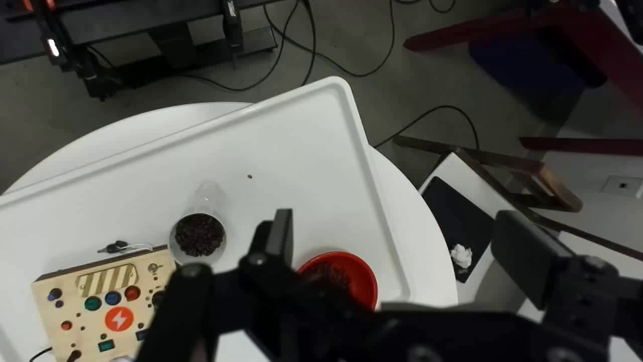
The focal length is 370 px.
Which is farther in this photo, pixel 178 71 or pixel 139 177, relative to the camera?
pixel 178 71

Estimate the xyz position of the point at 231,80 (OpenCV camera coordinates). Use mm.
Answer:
(-319, -357, 1312)

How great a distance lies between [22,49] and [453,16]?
4.642ft

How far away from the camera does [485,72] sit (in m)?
1.539

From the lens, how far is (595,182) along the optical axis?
1391 millimetres

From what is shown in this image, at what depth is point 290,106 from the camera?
2.001 ft

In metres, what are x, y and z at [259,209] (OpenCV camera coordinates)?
(-0.105, 0.049, 0.625)

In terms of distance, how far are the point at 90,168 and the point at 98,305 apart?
211 millimetres

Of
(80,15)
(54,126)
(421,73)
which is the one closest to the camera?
(80,15)

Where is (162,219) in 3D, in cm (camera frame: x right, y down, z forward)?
(-25.5, 6.2, 59.2)

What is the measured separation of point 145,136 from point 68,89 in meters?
0.879

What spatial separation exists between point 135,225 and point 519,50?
4.975ft

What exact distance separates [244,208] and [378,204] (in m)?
0.235

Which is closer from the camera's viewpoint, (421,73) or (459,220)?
(459,220)

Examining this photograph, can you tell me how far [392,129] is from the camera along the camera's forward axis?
147.0 cm

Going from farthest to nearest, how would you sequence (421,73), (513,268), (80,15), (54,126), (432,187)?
1. (421,73)
2. (54,126)
3. (432,187)
4. (80,15)
5. (513,268)

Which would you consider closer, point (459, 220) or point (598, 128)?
point (459, 220)

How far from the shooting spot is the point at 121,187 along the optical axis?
22.48 inches

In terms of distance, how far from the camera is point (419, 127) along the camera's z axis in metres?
1.502

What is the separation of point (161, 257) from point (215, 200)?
0.121 m

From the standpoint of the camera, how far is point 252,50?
1273 mm

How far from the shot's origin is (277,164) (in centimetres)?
62.0

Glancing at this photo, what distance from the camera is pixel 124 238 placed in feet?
1.911
